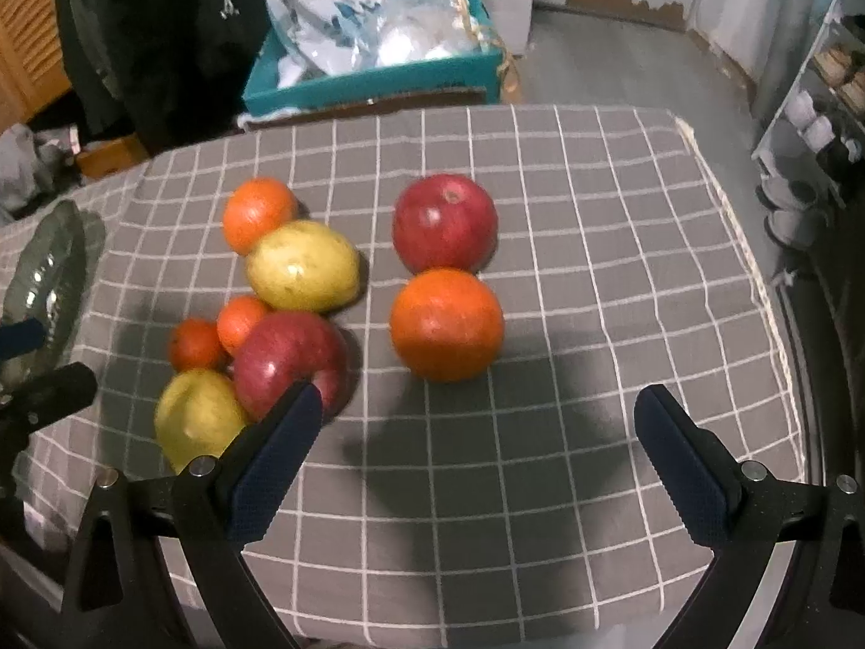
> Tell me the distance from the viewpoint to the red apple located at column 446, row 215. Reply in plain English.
0.23 m from the camera.
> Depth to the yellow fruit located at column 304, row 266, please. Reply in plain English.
Its depth is about 0.22 m.
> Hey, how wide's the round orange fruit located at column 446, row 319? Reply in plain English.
Just about 0.07 m.
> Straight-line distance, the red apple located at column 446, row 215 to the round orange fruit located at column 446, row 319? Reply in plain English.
roughly 0.06 m
